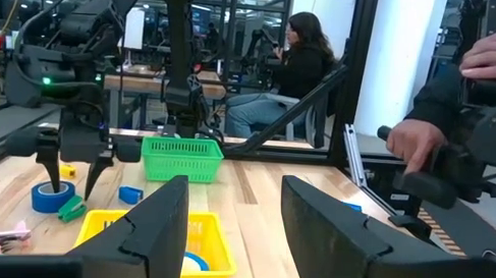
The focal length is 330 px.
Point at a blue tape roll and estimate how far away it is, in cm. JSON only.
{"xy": [49, 201], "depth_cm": 47.4}
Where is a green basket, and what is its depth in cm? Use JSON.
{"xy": [176, 157], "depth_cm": 60.4}
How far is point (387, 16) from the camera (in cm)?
353.0
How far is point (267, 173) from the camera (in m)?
0.71
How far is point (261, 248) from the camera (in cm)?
44.8
